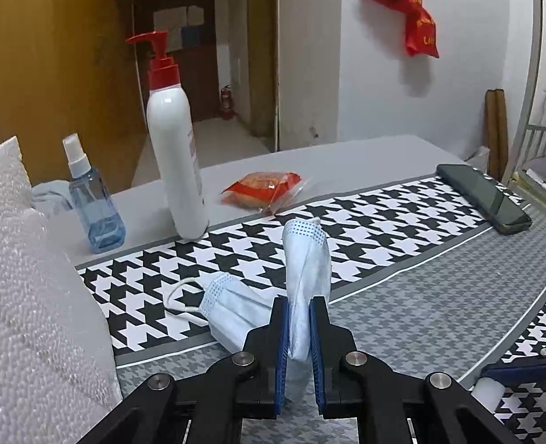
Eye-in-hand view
From the camera, the point at (359, 146) is more distant than the point at (74, 321) by 0.33 metres.
Relative to the camera, the point at (225, 384) sits at a depth of 0.07 metres.
Of the two, the point at (126, 101) and the point at (386, 381), the one nearest the camera is the point at (386, 381).
Depth-wise, the point at (443, 30) exceeds the point at (156, 296) by 0.87 metres.
